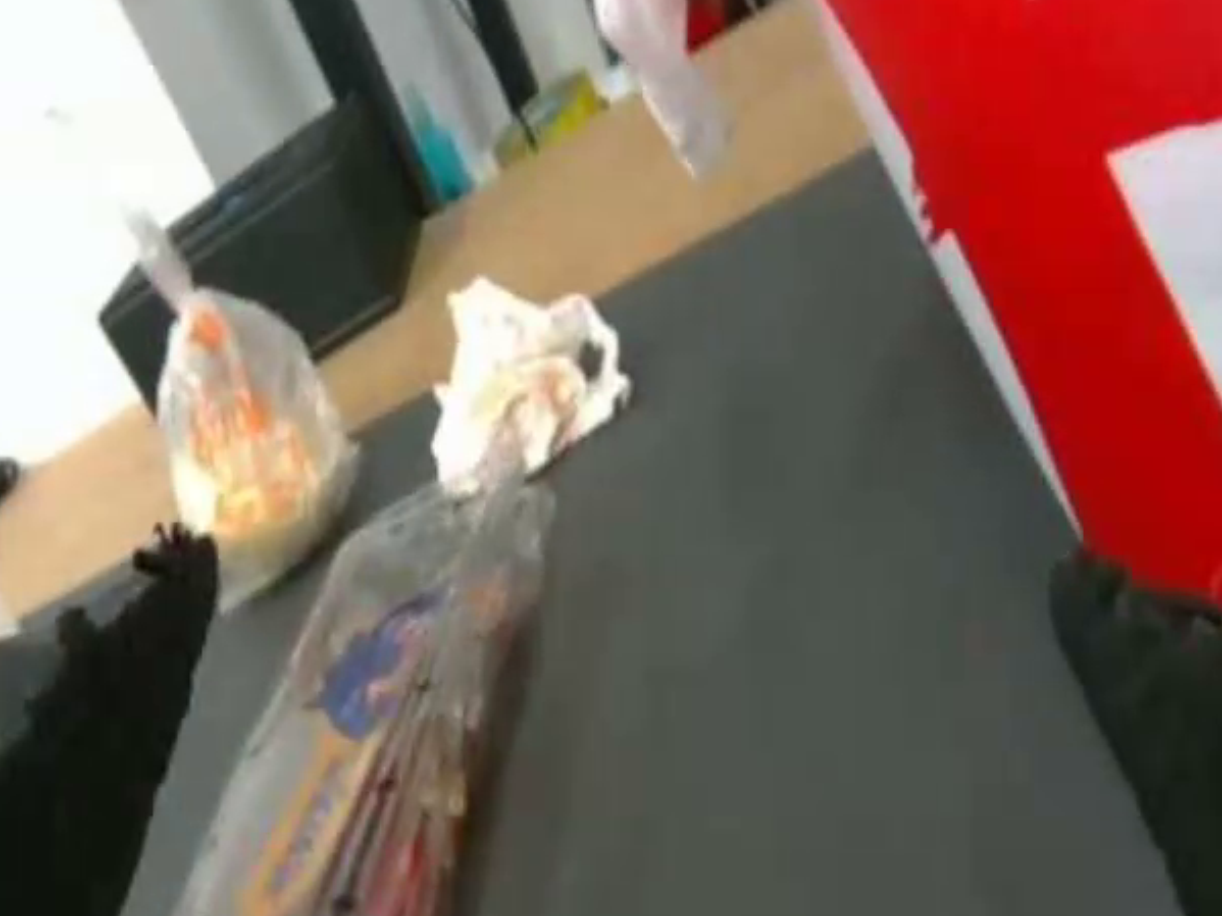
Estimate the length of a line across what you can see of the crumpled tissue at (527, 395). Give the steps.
Physical size ≈ 8.3 cm
Edge pixels: (440, 381), (615, 411)
Size in the image = √((615 - 440)² + (411 - 381)²) = 178 px
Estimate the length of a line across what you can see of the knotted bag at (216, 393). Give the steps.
Physical size ≈ 8.1 cm
Edge pixels: (157, 423), (306, 348)
Size in the image = √((306 - 157)² + (423 - 348)²) = 167 px
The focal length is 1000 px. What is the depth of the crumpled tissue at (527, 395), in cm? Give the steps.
Distance from the camera = focal length × physical size / size in the image = 1000 × 8.3 / 178 = 46.6 cm
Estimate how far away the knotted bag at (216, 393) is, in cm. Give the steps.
Distance from the camera = focal length × physical size / size in the image = 1000 × 8.1 / 167 = 48.5 cm
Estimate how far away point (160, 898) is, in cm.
39.7
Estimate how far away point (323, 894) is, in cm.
30.1
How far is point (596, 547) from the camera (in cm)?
40.2
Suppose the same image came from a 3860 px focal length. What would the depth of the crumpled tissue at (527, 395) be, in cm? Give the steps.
Distance from the camera = focal length × physical size / size in the image = 3860 × 8.3 / 178 = 180.0 cm
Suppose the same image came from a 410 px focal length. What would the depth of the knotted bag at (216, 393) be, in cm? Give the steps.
Distance from the camera = focal length × physical size / size in the image = 410 × 8.1 / 167 = 19.9 cm
